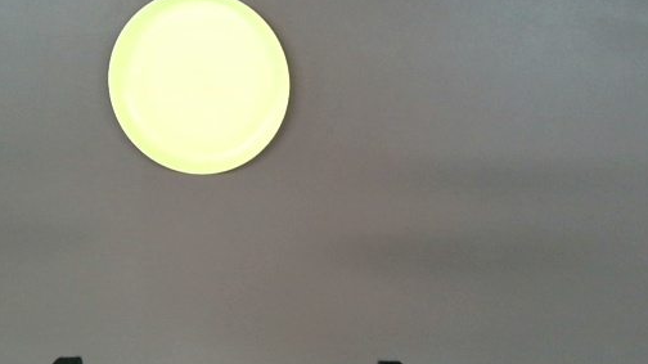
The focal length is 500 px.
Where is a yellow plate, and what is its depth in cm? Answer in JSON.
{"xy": [197, 73], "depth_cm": 51.8}
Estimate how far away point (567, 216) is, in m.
0.562
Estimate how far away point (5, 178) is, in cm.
55.3
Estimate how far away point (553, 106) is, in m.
0.528
